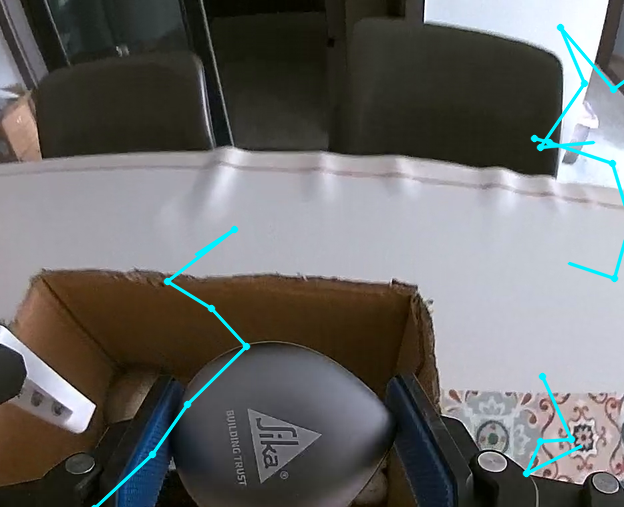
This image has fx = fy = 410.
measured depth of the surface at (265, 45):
100 inches
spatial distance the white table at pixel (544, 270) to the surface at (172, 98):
21 inches
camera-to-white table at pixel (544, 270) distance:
15 inches
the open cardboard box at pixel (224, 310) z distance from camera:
9 inches
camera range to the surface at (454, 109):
24 inches
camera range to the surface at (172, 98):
22 inches
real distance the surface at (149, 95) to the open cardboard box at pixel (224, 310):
18 inches
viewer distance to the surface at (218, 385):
4 inches
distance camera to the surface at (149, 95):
22 inches
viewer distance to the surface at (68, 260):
17 inches
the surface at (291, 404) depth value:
4 inches
